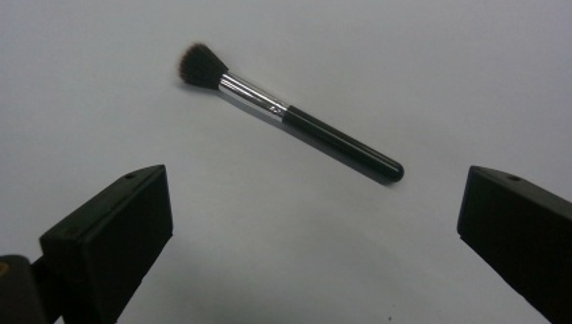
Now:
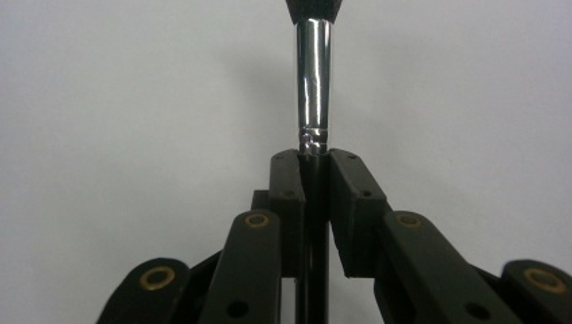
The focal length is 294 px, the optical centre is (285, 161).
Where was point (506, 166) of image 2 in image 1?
[413, 111]
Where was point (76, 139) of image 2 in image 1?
[43, 124]
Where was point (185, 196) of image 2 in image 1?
[148, 161]
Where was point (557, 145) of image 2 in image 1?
[450, 91]
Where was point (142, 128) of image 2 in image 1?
[105, 109]
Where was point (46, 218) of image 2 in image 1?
[19, 194]
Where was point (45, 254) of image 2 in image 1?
[20, 225]
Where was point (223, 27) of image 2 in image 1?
[172, 19]
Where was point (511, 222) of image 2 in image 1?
[419, 153]
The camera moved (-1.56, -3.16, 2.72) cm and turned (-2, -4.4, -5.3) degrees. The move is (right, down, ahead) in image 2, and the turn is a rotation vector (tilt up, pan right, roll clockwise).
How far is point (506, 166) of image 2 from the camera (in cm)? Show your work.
In image 1: (413, 111)
Lens distortion: small
Corrected for the turn = (413, 111) rotated by (2, 4.4, 5.3) degrees = (447, 112)
Disparity in x = 447 - 506 = -59 px
Pixels from centre = 447 - 285 = 162 px
Depth = (focal length * move right - pixels from centre * move ahead) / disparity = (294 * (-1.56) - 162 * 2.72) / (-59) = (-458.64 - 440.64) / (-59) = -899.28 / (-59) = 15.2 cm
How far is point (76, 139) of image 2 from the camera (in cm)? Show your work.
In image 1: (43, 124)
Lens distortion: small
Corrected for the turn = (43, 124) rotated by (2, 4.4, 5.3) degrees = (82, 96)
Disparity in y = 96 - 139 = -43 px
Pixels from centre = 96 - 161 = -65 px
Depth = (focal length * move down - pixels from centre * move ahead) / disparity = (294 * (-3.16) - (-65) * 2.72) / (-43) = (-929.04 - (-176.8)) / (-43) = -752.24 / (-43) = 17.5 cm
